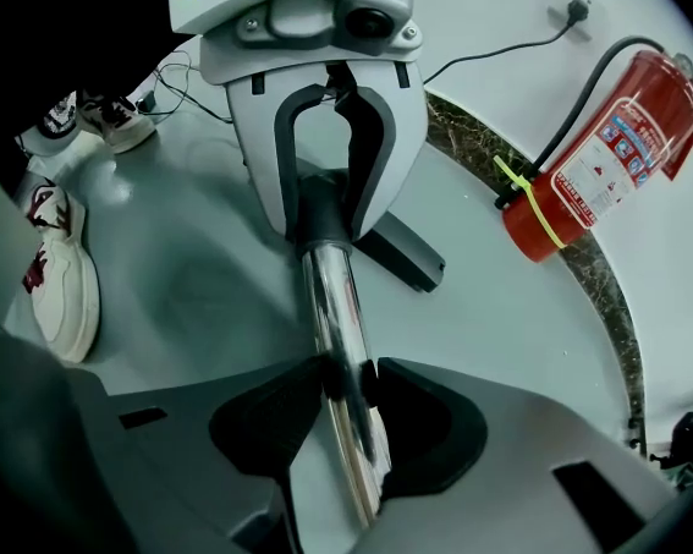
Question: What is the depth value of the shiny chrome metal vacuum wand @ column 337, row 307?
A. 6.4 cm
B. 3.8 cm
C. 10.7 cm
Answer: C

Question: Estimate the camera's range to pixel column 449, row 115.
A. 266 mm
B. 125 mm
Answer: A

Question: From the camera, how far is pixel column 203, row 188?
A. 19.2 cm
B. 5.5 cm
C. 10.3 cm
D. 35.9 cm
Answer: A

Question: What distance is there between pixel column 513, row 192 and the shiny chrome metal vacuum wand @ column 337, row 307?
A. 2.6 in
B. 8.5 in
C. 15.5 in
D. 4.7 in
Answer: C

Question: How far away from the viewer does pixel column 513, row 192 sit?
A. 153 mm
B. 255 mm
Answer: B

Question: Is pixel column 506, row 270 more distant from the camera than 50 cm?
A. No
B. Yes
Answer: A

